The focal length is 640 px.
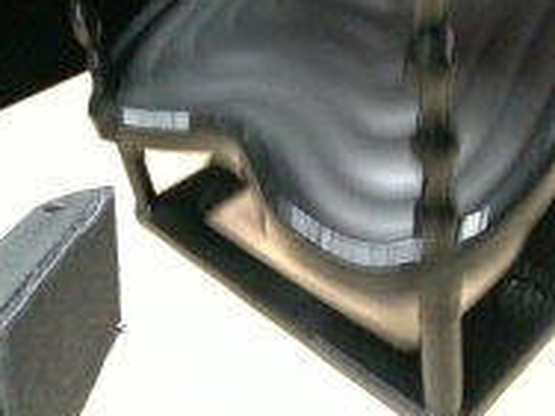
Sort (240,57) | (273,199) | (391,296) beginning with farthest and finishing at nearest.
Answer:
1. (240,57)
2. (273,199)
3. (391,296)

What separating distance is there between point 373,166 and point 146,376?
17.0 cm

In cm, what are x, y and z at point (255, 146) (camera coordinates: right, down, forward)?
(-1.0, -2.8, 28.9)

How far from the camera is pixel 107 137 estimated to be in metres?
0.360

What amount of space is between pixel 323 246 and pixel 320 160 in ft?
0.167

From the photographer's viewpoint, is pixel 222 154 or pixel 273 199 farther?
pixel 222 154

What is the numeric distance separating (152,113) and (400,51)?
13.2 cm

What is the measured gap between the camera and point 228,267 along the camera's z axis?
1.243ft

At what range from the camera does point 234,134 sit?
0.299 m

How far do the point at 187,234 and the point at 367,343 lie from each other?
148mm

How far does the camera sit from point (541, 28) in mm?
261

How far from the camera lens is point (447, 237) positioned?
0.715ft

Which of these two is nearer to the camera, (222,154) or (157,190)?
(222,154)

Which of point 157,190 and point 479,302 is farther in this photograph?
point 157,190

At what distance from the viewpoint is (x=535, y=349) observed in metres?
0.303

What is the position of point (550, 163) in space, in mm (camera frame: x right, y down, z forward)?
(97, -16, 227)

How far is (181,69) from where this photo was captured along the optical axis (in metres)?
0.372

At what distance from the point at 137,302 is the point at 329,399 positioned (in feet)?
0.454

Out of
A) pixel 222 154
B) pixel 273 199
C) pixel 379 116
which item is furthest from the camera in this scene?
pixel 222 154

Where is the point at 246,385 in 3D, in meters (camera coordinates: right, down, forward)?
(-0.015, 0.088, 0.324)

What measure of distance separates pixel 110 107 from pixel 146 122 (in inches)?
1.39

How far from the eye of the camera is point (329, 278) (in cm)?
24.0

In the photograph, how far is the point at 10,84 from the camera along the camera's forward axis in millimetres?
1248
